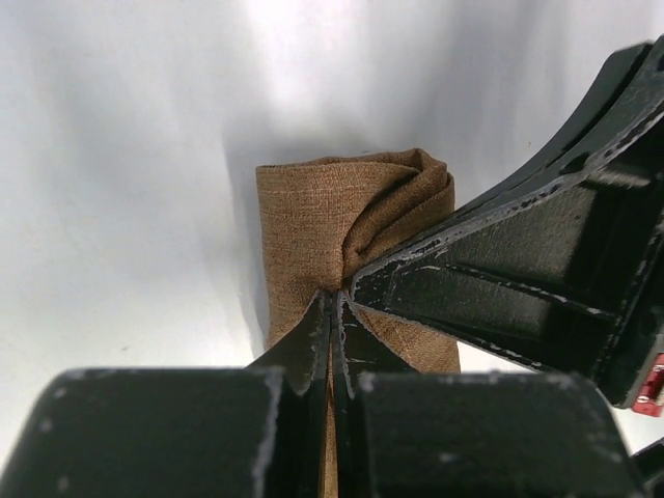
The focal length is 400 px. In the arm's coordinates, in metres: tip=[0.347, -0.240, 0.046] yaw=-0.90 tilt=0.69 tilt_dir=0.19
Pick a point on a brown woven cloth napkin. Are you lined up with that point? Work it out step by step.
Brown woven cloth napkin: at (333, 212)
Where the gripper would land, going straight down: (299, 266)
Offset right in the image ≈ 0.003 m
Offset up in the image ≈ 0.031 m
Image right, in the arm's axes = (cos(yaw), sin(yaw)) = (cos(-0.90), sin(-0.90)) = (0.622, -0.783)
Image up, in the arm's axes = (-sin(yaw), cos(yaw)) = (0.783, 0.622)
Move = offset right × image right + offset up × image up = 0.003 × (0.622, -0.783) + 0.031 × (0.783, 0.622) = (0.026, 0.017) m
Goal = tip + move = (0.347, -0.240) + (0.026, 0.017) = (0.373, -0.223) m
Distance to move = √(0.026² + 0.017²) = 0.031 m
Lined up (within 0.02 m)? 0.031 ≥ 0.02, so no
